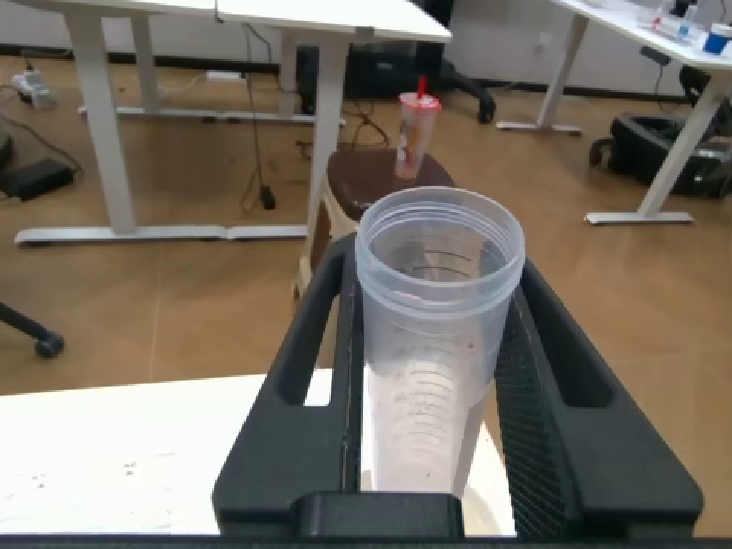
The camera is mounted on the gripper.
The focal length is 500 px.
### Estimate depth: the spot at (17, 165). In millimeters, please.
The spot at (17, 165) sits about 1816 millimeters away.

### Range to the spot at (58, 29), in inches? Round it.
102 inches.

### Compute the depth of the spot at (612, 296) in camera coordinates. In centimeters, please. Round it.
167 centimeters or so.

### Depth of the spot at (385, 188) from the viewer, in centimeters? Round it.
Somewhere near 110 centimeters.

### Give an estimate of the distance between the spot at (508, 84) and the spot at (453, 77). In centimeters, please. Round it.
They're about 67 centimeters apart.

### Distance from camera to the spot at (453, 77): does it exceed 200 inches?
Nope

